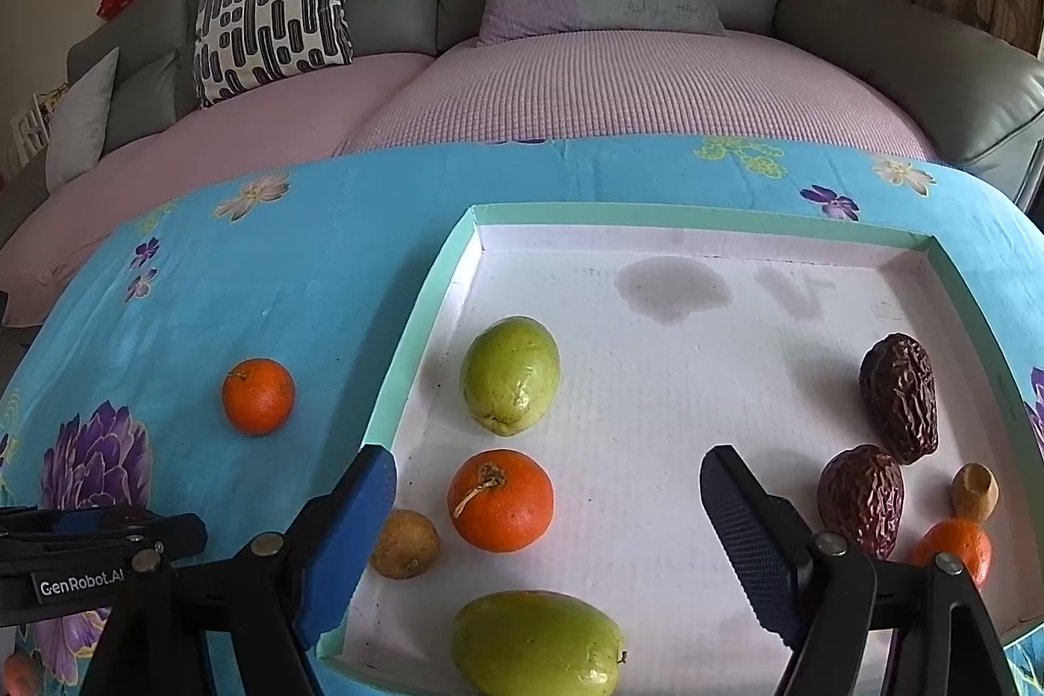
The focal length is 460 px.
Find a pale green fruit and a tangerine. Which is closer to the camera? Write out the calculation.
Pale green fruit: at (511, 363), depth ~ 16.4 cm
Tangerine: at (499, 498), depth ~ 13.5 cm
Compare the depths: 13.5 < 16.4
Closer to the camera: tangerine
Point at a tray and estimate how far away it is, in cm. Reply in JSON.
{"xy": [698, 326], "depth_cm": 21.3}
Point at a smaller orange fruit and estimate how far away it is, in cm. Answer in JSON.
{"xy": [258, 387], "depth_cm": 18.2}
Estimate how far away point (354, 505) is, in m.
0.086
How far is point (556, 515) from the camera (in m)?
0.159
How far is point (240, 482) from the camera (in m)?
0.174
